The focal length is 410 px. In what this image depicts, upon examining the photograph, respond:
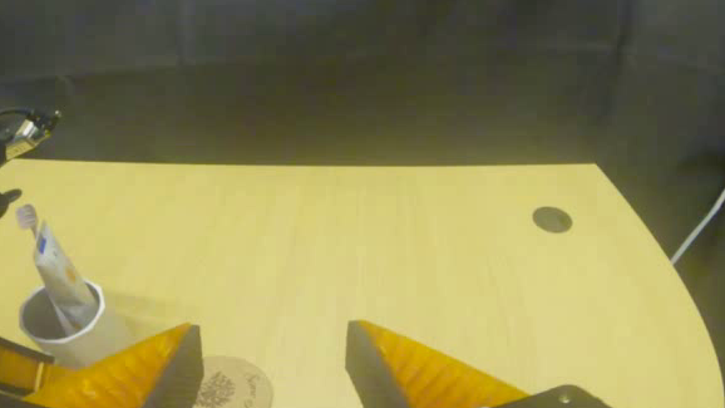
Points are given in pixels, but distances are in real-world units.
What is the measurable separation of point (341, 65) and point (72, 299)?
0.451 m

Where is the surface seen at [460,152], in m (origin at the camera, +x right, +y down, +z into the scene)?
(0.148, -0.082, 0.580)

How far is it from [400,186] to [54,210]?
0.534m

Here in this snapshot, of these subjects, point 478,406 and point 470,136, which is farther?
point 470,136

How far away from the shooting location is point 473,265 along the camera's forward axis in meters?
0.418

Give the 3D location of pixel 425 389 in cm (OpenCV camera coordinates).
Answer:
(2.1, 6.2, 10.7)

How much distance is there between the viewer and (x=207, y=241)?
45.9cm

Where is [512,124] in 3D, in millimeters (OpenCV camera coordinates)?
(220, -120, 542)

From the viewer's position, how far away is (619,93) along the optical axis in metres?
0.481

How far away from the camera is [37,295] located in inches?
9.46

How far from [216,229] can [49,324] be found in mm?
258

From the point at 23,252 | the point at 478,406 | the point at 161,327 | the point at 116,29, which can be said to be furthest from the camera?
the point at 116,29

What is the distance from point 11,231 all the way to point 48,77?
0.367 metres

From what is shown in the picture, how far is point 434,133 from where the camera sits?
0.564 meters

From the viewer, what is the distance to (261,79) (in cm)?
54.2

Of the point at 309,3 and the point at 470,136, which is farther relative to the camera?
the point at 470,136

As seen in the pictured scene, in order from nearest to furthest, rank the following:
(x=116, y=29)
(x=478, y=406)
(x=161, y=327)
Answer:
(x=478, y=406) → (x=161, y=327) → (x=116, y=29)

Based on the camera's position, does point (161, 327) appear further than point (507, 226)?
No

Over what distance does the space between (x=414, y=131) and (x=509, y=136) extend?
0.143 meters

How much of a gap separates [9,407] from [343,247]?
0.399 meters

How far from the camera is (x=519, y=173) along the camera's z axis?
563 mm

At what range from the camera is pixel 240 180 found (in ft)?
1.898

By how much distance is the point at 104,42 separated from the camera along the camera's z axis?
20.53 inches
